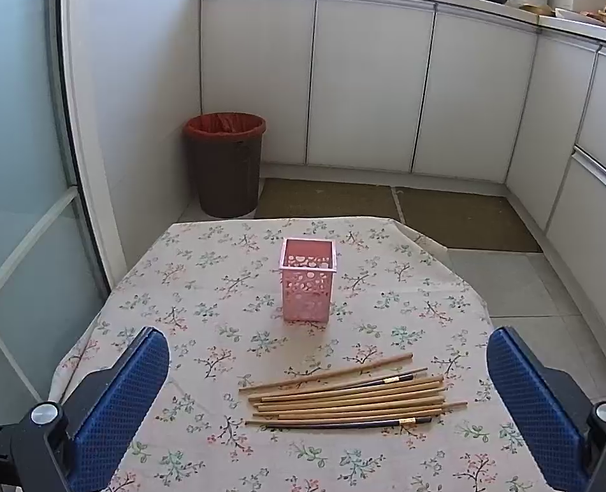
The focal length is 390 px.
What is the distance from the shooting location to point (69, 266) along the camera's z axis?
511mm

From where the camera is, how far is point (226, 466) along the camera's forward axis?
380mm

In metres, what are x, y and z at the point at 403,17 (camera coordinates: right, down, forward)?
(0.323, -0.752, 1.107)

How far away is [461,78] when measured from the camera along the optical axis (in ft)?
3.952

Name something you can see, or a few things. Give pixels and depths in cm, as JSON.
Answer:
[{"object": "pink holder", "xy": [308, 280], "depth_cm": 52.9}, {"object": "brown bin", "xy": [225, 164], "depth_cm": 116.9}, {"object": "white cabinets", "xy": [369, 81], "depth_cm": 125.0}, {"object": "chopsticks", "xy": [353, 396], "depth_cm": 46.2}]

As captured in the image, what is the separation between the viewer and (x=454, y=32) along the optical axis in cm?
111.3

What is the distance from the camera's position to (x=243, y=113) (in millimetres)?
1298

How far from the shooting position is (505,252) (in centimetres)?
118.1

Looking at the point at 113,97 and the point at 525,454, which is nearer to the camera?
the point at 525,454

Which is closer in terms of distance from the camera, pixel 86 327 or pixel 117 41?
pixel 86 327

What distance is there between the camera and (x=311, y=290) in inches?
21.20

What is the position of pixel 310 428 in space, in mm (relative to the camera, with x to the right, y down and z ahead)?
(5, 215, 427)

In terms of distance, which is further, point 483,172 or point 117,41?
point 483,172

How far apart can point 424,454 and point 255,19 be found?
4.212ft

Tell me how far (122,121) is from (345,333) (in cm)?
68.0

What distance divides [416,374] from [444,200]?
1089 mm

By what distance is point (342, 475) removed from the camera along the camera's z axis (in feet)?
1.234

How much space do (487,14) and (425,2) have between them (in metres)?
0.226
